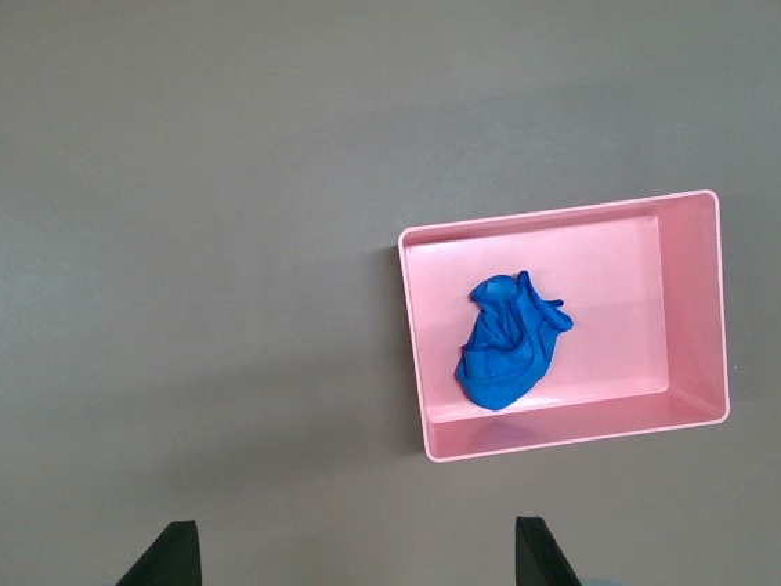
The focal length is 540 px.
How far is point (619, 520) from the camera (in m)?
0.672
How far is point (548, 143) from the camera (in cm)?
60.5
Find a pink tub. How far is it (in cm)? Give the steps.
Pixel: (571, 437)
Endpoints: (412, 346), (723, 307)
Span in pixels = √((723 − 412)² + (346 − 307)²) = 313 px
Real span ≈ 33.1 cm
Distance from the camera = focal length × real span / span in pixels = 540 × 33.1 / 313 = 57.1 cm
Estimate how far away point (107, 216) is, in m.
0.607
